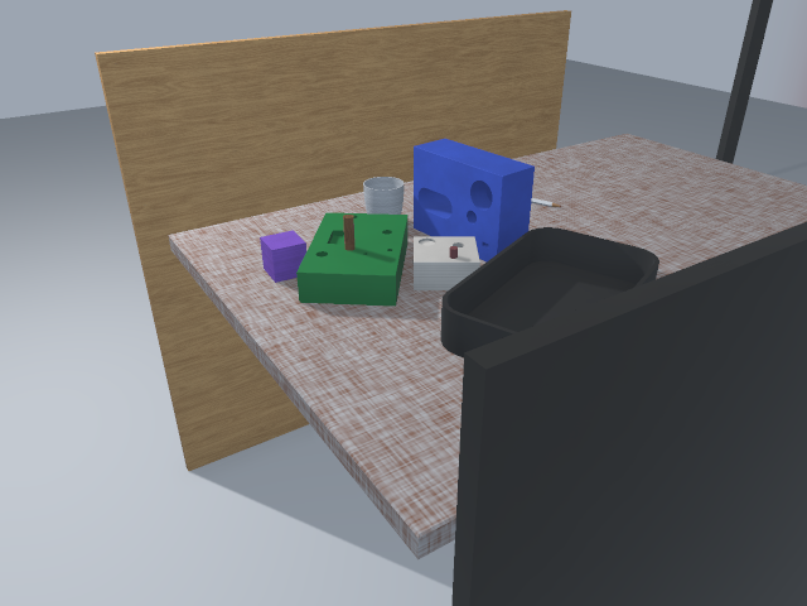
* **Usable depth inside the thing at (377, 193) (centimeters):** 7
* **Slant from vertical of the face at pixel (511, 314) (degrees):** 90
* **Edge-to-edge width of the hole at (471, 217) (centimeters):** 2
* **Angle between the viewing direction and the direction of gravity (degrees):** 60
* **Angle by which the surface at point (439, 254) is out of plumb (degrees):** 90
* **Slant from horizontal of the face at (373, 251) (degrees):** 0
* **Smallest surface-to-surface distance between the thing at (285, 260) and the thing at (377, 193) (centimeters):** 16
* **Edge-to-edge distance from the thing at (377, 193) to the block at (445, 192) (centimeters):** 2
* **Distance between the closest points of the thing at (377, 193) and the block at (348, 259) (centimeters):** 3
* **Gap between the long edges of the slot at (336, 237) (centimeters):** 2
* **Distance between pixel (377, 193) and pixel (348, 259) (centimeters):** 20
